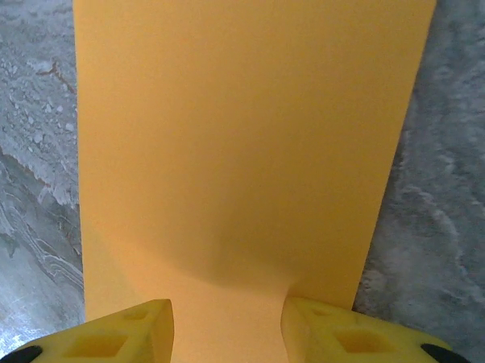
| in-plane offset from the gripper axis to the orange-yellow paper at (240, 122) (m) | right 0.002; up 0.054 |
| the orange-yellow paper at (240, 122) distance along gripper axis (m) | 0.012 |
